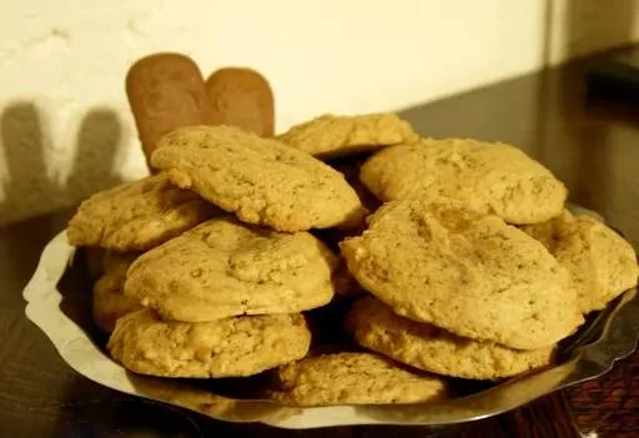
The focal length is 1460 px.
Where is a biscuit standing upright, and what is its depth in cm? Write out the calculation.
Position in the image: (166, 96)
Edge pixels: (150, 166), (175, 54)
Span in pixels = sqrt((175 - 150)^2 + (166 - 54)^2) = 115 px
Physical span: about 4.5 cm
Distance from the camera = focal length * physical span / span in pixels = 1460 * 4.5 / 115 = 57.1 cm
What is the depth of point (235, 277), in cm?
42.6
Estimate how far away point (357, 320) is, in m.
0.45
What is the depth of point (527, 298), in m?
0.42
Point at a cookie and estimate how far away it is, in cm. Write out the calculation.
Position in the image: (463, 272)
Edge pixels: (346, 240), (580, 317)
Span in pixels = sqrt((580 - 346)^2 + (317 - 240)^2) = 246 px
Physical span: about 7.2 cm
Distance from the camera = focal length * physical span / span in pixels = 1460 * 7.2 / 246 = 42.7 cm
